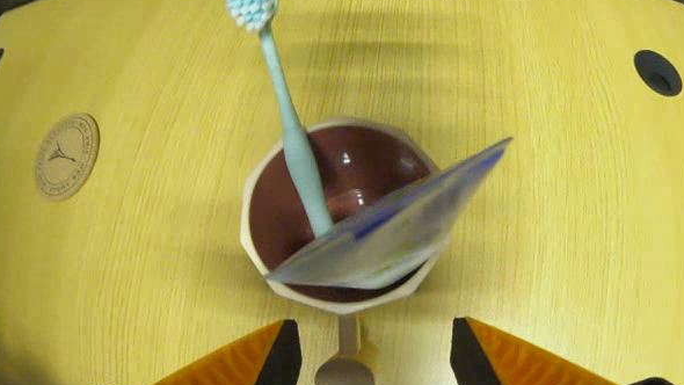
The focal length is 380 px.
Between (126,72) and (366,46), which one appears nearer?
(366,46)

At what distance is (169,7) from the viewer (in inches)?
12.52

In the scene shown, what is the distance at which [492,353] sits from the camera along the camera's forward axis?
0.111m

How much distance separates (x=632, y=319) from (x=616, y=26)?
0.287 m

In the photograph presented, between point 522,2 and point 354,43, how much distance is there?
0.524 ft

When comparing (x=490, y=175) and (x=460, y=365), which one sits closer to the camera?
(x=460, y=365)

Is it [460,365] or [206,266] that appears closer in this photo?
[460,365]

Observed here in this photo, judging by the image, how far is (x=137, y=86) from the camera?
0.292 m

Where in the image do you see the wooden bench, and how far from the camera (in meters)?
(620, 231), 0.202 meters

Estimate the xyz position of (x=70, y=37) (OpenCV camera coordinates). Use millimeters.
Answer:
(-344, -203, 334)

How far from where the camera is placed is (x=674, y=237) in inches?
7.60

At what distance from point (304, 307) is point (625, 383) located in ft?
0.766

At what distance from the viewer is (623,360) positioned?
0.177 meters

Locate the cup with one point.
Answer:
(342,219)

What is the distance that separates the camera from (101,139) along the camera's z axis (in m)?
0.281

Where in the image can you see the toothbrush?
(278,80)

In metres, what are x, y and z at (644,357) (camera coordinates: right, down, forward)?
(0.207, 0.142, 0.174)

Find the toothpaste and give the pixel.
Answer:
(394, 231)

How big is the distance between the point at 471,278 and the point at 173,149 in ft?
0.776

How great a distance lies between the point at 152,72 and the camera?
294 mm

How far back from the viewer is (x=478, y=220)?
221 millimetres
